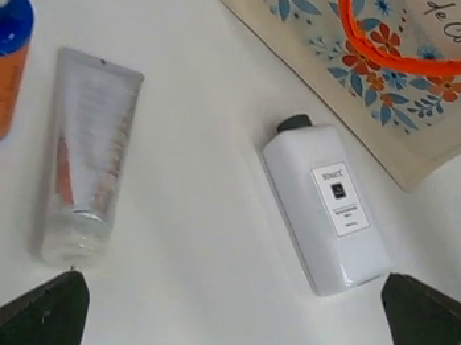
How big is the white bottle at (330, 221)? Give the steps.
Actual size ~ 17.6 cm
Edge pixels: (289, 119), (355, 284)
Size in the image = sqrt((355 - 289)**2 + (284 - 119)**2) = 178 px
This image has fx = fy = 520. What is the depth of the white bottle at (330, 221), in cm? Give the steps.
Distance from the camera = focal length * actual size / size in the image = 520 * 17.6 / 178 = 51.4 cm
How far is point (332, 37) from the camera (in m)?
0.531
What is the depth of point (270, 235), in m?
0.501
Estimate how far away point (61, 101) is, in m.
0.428
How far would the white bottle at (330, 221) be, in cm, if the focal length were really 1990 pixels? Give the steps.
Distance from the camera = focal length * actual size / size in the image = 1990 * 17.6 / 178 = 196.8 cm
